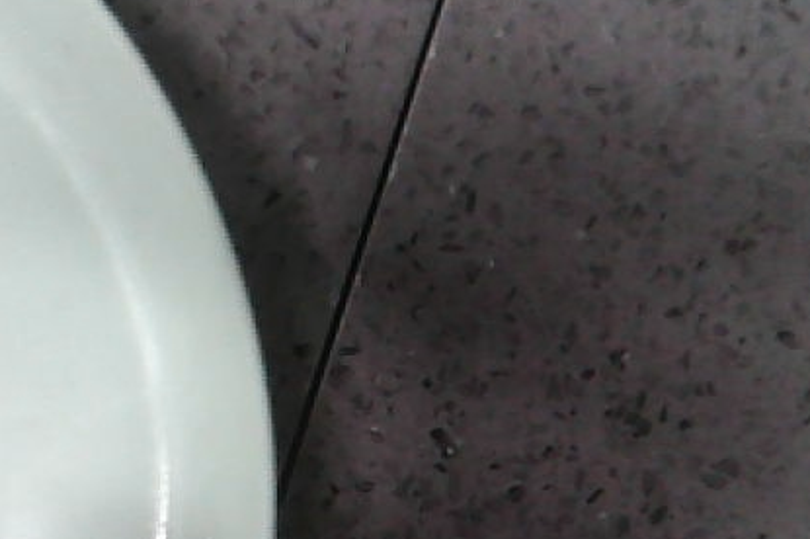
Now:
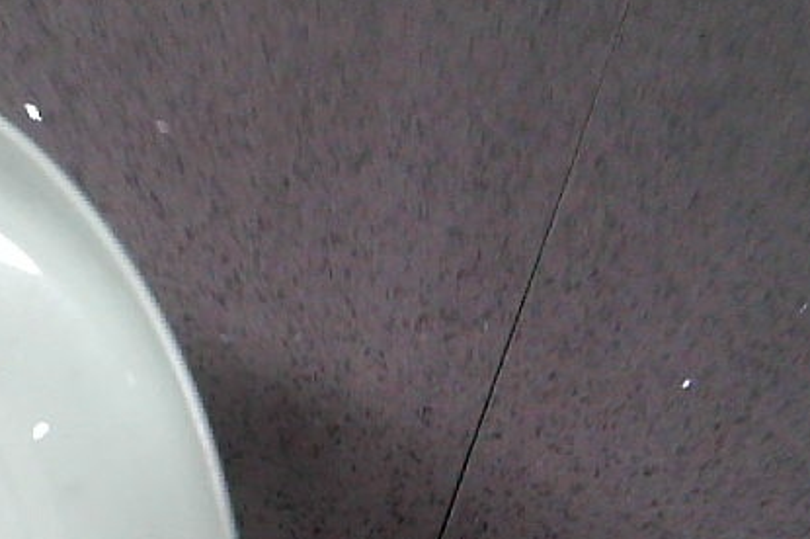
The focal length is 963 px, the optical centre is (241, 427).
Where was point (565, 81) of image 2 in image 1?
out of view
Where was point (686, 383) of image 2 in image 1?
out of view
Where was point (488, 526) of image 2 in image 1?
[481, 193]
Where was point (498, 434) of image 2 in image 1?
out of view
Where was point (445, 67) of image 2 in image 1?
out of view
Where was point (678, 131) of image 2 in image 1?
out of view
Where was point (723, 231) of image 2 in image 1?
out of view
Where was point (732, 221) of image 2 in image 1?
out of view
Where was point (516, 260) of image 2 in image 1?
out of view
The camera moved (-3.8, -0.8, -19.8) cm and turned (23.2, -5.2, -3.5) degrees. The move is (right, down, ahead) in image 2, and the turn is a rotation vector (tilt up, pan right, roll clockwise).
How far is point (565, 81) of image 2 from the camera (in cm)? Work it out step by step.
Match in image 1: out of view, so can't triangulate
Depth by eye ~ 42.5 cm
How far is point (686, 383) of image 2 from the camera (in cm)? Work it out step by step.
Match in image 1: out of view, so can't triangulate
Depth by eye ~ 36.4 cm
